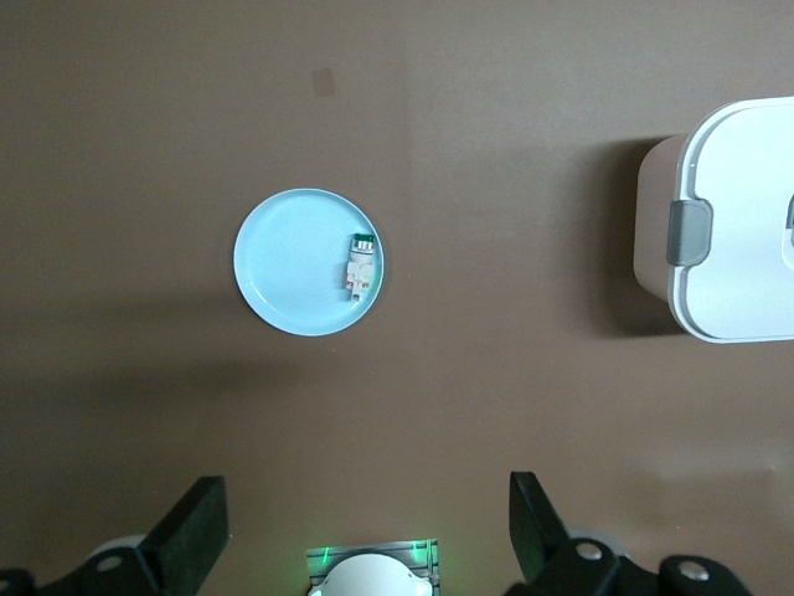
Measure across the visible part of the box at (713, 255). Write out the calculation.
True size ≈ 22.5 cm
Edge pixels: (713, 112), (713, 342)
Apparent size = 342 − 112 = 230 px
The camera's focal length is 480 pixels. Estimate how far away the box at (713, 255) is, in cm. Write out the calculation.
Depth = focal length × true size / apparent size = 480 × 22.5 / 230 = 47.0 cm
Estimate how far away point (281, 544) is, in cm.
70.8
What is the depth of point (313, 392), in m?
0.65
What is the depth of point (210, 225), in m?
0.59
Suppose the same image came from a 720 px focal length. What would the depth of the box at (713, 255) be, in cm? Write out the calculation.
Depth = focal length × true size / apparent size = 720 × 22.5 / 230 = 70.4 cm
